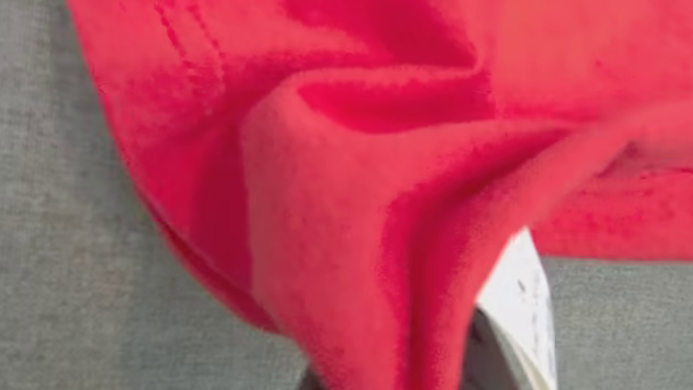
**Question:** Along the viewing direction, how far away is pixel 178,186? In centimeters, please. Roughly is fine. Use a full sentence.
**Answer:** The depth of pixel 178,186 is 11 cm.

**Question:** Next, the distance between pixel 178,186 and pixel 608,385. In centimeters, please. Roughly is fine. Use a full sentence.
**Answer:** In the real scene, pixel 178,186 and pixel 608,385 are separated by 16 cm, point to point.

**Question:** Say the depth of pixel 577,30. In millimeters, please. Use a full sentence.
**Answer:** The estimated depth of pixel 577,30 from the camera is 152 mm.

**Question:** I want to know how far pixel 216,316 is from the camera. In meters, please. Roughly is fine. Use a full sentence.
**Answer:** The depth of pixel 216,316 is 0.12 m.

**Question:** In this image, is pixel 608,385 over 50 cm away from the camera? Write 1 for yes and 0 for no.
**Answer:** 0

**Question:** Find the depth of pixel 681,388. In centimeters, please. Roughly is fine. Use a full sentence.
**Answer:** Looking through the camera, pixel 681,388 is about 23 cm away.

